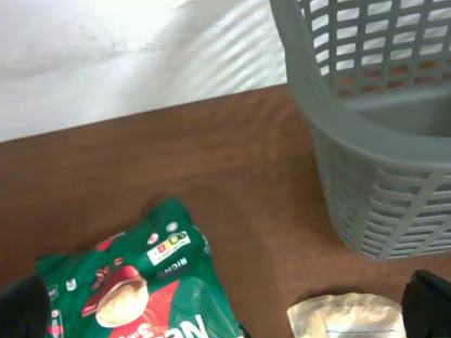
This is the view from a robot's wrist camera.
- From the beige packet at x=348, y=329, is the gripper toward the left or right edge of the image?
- Left.
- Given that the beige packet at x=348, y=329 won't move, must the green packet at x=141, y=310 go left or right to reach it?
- Right.
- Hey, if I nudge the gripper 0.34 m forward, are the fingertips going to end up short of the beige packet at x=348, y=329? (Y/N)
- N.
